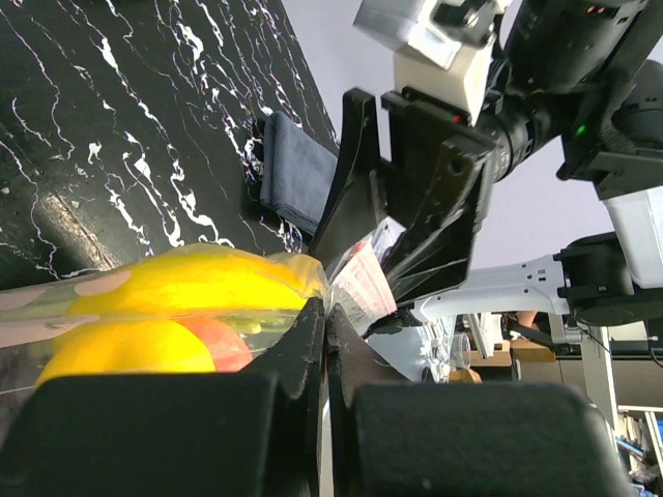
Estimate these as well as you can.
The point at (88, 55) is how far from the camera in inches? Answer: 14.4
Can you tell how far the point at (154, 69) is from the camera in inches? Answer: 16.8
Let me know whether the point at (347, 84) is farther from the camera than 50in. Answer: no
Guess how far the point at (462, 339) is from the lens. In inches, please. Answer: 47.7
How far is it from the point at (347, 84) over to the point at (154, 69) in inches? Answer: 16.1
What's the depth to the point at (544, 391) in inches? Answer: 1.4
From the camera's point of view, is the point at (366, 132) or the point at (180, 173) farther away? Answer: point at (180, 173)
